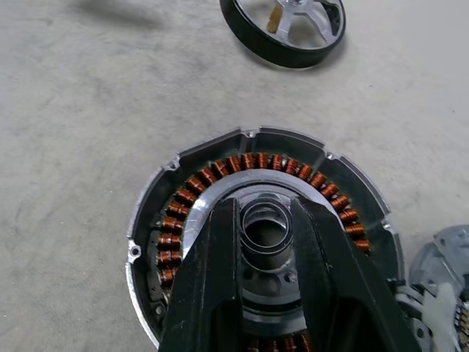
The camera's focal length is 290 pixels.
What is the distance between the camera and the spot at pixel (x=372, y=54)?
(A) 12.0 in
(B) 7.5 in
(B)

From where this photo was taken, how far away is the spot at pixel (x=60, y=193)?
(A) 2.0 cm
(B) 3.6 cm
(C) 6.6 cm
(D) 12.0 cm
(D)

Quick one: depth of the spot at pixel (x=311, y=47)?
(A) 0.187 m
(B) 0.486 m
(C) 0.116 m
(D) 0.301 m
(A)

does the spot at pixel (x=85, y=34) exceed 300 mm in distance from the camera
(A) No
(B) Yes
(A)

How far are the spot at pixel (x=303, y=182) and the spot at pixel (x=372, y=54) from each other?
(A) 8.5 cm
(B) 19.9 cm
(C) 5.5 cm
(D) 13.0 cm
(D)

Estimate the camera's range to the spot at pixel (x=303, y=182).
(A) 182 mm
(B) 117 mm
(B)

